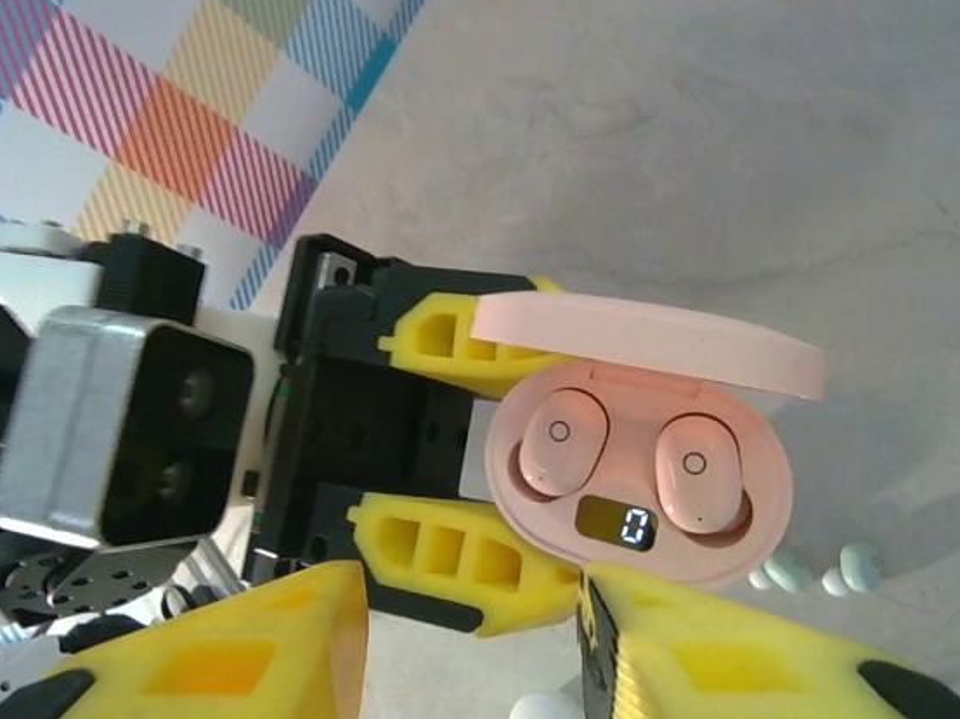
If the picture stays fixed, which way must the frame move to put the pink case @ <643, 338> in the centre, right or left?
Right.
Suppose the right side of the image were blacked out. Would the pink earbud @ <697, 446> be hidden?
Yes.
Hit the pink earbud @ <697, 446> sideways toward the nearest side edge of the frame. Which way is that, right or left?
Right.
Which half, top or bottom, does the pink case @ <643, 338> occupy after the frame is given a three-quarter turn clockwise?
Top.
